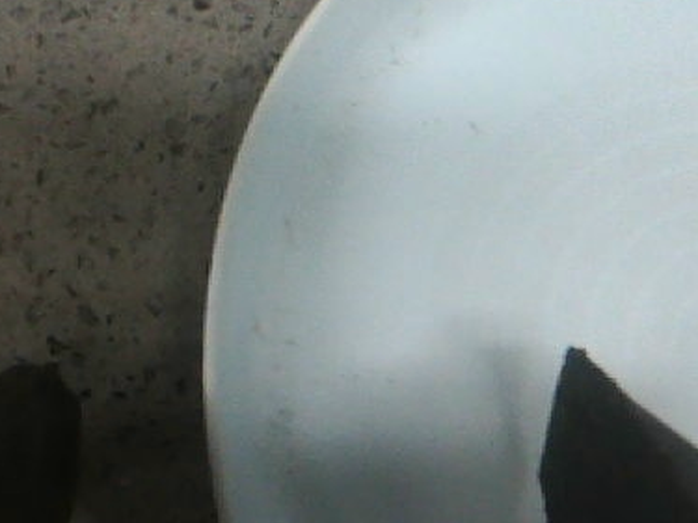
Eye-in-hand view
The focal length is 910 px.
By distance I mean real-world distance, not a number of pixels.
Q: What's the distance between the spot at (363,252) and the spot at (639,442)?
A: Somewhere around 58 millimetres.
Q: Where along the depth axis is the spot at (639,442), counting from the camera?
A: The spot at (639,442) sits about 96 millimetres away.
Q: i need the depth for the spot at (626,436)
A: Close to 98 millimetres.
Q: Between the spot at (239,313) and the spot at (514,201), which is further from where the shot was taken?
A: The spot at (514,201) is deeper.
Q: From this vantage point, how far off is the spot at (605,283)?
A: It's 154 millimetres away.
